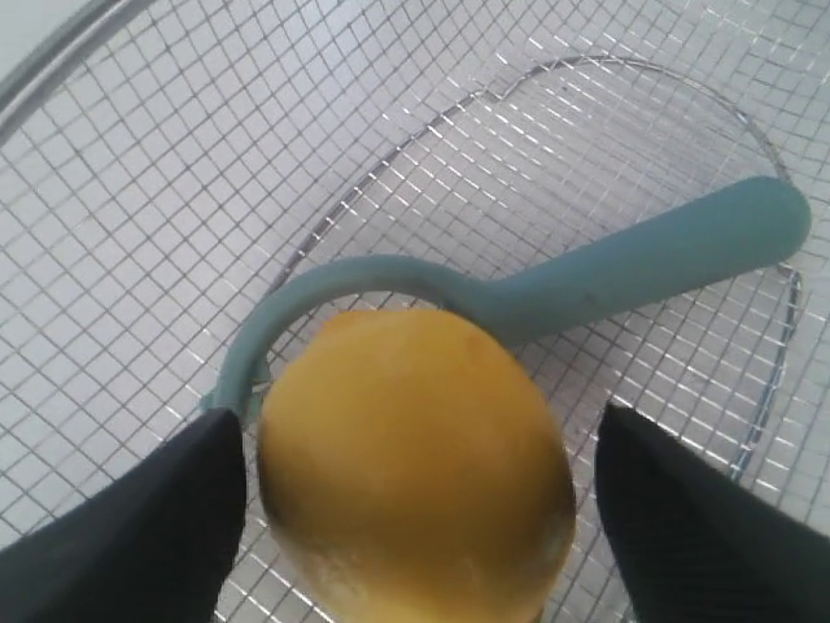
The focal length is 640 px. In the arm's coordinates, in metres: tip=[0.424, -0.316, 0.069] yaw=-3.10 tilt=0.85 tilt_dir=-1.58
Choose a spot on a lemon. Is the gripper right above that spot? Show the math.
Lemon: pixel (416, 479)
Spot straight below the gripper: (421, 452)
Error right in the image: about -0.002 m
Error up in the image: about -0.010 m
Image right, in the arm's axes = (cos(yaw), sin(yaw)) = (cos(-3.10), sin(-3.10)) = (-0.999, -0.042)
Image up, in the arm's axes = (-sin(yaw), cos(yaw)) = (0.042, -0.999)
Move = error right * image right + error up * image up = -0.002 * (-0.999, -0.042) + (-0.010) * (0.042, -0.999) = (0.002, 0.010) m
Goal = tip + move = (0.424, -0.316) + (0.002, 0.010) = (0.426, -0.306) m
Distance to move = sqrt(0.002^2 + 0.010^2) = 0.010 m
Lined up (within 0.02 m)? 0.010 < 0.02, so yes
